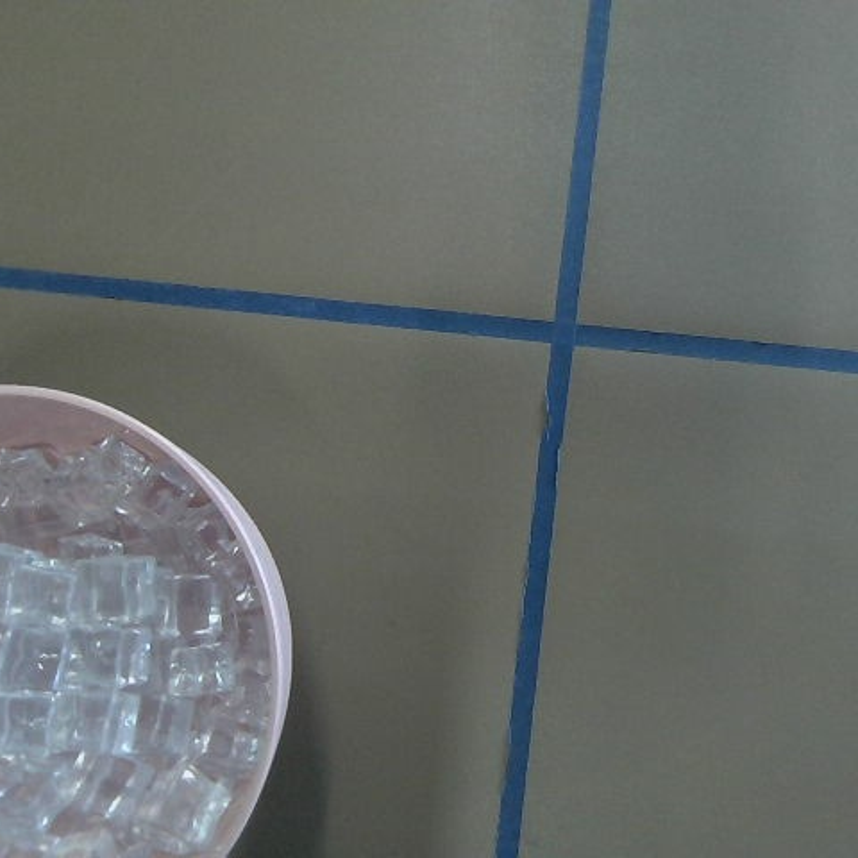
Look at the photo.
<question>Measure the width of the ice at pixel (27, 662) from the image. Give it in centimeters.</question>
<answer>2.2cm</answer>
